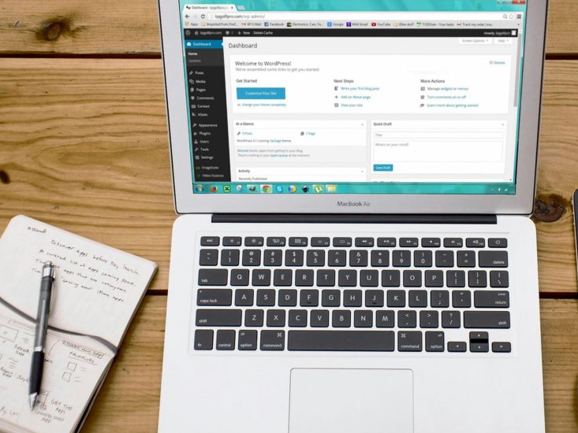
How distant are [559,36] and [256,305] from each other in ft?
1.89

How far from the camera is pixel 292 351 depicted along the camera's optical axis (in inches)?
27.9

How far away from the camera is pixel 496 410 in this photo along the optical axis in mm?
665

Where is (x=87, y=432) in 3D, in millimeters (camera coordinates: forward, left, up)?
(728, 242, -262)

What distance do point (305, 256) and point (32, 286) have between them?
35cm

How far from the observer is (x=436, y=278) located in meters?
0.72

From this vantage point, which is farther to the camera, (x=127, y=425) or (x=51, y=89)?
(x=51, y=89)

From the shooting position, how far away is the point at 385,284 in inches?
28.7

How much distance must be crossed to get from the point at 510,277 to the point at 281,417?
0.33m

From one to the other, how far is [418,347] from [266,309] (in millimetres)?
190

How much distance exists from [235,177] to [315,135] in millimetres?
118

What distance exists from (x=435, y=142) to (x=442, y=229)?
0.11 m

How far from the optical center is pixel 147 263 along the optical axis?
788 mm

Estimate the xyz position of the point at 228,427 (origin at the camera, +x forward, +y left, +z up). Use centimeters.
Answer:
(69, 7, -25)

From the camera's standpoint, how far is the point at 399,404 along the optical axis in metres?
0.68

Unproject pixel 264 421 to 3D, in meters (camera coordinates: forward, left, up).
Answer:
(0.69, 0.03, -0.24)

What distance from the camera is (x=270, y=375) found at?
701 mm

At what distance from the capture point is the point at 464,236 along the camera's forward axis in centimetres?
74

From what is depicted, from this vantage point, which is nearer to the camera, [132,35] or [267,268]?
[267,268]

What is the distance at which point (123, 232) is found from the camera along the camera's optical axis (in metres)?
0.82

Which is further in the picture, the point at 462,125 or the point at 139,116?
the point at 139,116
